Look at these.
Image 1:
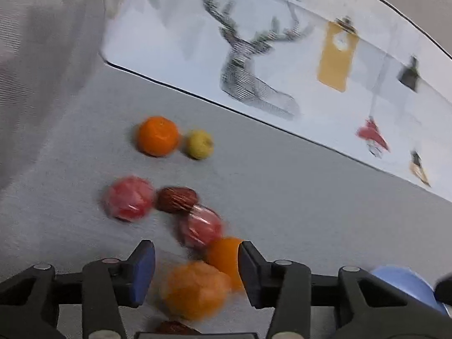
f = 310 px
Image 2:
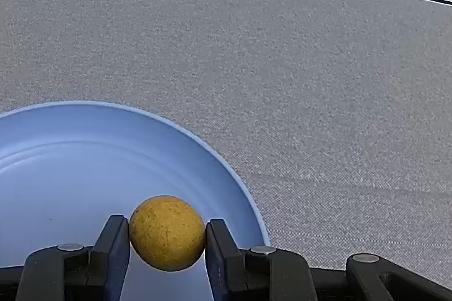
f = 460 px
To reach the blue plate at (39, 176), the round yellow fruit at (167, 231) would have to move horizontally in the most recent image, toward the left.
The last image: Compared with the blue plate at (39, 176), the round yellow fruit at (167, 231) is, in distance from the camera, closer.
